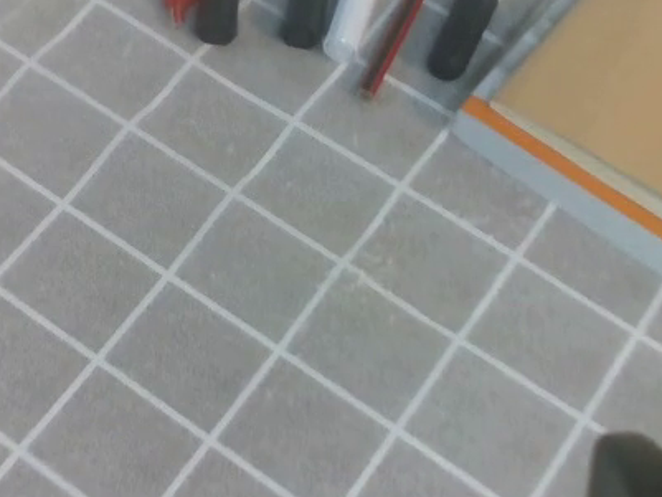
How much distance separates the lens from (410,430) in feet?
1.06

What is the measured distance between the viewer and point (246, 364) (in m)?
0.33

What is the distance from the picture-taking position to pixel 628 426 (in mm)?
330

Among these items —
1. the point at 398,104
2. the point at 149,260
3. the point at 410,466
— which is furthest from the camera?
the point at 398,104

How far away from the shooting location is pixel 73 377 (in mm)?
325

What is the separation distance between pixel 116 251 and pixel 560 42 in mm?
176

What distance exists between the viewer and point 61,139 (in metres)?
0.36

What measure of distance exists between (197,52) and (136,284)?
100mm

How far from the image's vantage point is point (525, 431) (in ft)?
1.07

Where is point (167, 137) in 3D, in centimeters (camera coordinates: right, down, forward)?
(-6.0, -4.1, 36.9)

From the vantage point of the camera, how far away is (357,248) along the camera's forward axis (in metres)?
0.35

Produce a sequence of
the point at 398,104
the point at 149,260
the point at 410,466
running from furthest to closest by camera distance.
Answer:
the point at 398,104 → the point at 149,260 → the point at 410,466

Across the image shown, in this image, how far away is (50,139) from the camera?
36.5cm

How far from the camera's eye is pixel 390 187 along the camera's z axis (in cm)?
36.5

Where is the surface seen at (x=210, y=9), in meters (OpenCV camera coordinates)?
(-0.046, -0.090, 0.384)

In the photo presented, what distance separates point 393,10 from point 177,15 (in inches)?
3.31

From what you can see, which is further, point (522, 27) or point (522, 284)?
point (522, 27)

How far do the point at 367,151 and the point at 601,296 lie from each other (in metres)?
0.10

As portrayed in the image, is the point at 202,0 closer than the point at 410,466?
No

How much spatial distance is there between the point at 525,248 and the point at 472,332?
0.126 feet

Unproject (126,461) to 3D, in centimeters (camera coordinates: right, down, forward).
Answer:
(-6.5, 6.8, 31.3)

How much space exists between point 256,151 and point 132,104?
1.97 inches

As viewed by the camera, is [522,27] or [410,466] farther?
[522,27]
